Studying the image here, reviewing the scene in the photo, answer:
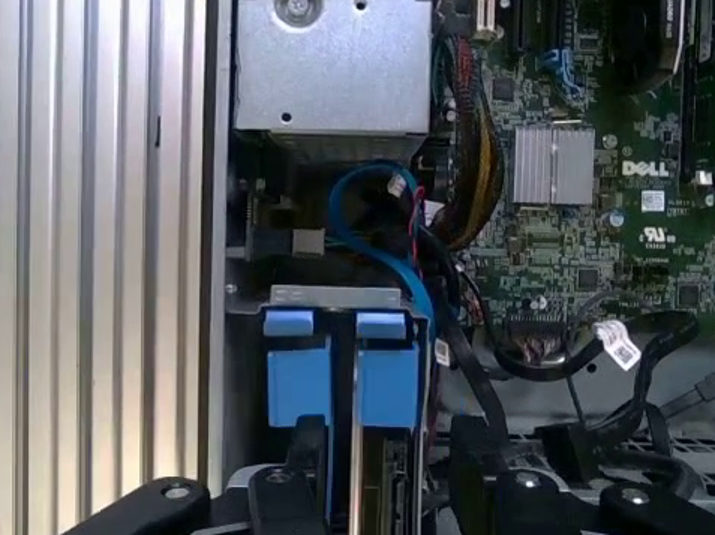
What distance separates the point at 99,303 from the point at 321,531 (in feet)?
1.000

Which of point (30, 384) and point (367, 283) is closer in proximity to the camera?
point (367, 283)

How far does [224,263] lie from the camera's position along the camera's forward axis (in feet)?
0.610

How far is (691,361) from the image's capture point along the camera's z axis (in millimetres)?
351

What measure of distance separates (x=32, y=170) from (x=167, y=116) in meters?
0.089

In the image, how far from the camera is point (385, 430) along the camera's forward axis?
207 millimetres

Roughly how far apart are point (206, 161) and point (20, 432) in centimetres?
27.2

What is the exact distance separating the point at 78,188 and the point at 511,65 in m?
0.264

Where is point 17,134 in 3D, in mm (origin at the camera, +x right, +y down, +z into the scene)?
(-207, -81, 351)

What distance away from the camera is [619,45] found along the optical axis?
303 millimetres

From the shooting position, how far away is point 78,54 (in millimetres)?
350

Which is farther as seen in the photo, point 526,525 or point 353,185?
point 353,185

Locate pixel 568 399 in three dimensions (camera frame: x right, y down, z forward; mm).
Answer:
(124, 77, 352)

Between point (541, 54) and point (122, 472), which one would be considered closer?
point (541, 54)

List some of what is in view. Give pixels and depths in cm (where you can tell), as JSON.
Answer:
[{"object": "disk", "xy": [384, 517], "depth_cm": 20.9}, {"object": "blue wire", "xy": [336, 207]}, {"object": "white tag", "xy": [618, 346], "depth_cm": 23.5}]

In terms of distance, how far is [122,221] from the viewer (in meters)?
0.355

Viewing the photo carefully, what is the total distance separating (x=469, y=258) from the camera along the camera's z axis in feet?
1.072

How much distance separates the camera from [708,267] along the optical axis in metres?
0.338
